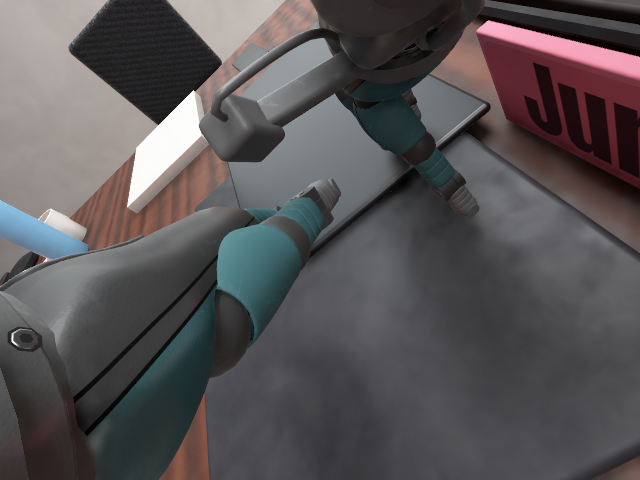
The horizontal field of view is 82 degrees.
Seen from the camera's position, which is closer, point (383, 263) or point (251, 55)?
point (383, 263)

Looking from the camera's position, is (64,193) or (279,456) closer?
(279,456)

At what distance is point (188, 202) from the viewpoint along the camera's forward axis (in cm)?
64.7

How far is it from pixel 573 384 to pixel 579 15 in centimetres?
30.5

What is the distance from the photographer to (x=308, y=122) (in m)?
0.484

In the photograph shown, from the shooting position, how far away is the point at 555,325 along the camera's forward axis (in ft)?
0.681

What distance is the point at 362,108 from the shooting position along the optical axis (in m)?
0.221

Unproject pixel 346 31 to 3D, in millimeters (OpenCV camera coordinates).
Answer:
(8, -61, 108)

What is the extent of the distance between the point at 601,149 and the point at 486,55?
0.105 m

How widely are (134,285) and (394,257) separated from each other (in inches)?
9.84

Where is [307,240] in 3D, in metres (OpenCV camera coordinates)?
(-0.004, 0.000, 0.128)

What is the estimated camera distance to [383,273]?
0.297 m

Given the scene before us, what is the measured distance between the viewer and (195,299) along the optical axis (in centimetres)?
7.7

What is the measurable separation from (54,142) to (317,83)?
3483 millimetres

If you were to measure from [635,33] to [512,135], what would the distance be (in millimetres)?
102

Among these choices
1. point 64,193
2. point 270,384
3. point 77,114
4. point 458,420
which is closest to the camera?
point 458,420

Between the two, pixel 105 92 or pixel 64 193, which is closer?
pixel 105 92

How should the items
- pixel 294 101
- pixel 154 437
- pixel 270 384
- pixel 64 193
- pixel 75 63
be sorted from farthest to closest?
1. pixel 64 193
2. pixel 75 63
3. pixel 270 384
4. pixel 294 101
5. pixel 154 437

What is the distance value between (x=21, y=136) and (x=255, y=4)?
201.4 centimetres

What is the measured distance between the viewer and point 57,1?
2382mm

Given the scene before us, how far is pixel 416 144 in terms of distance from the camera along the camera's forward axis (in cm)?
22.7

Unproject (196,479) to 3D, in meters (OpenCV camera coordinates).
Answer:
(-0.107, 0.208, 0.321)

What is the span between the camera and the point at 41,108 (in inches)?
106.48
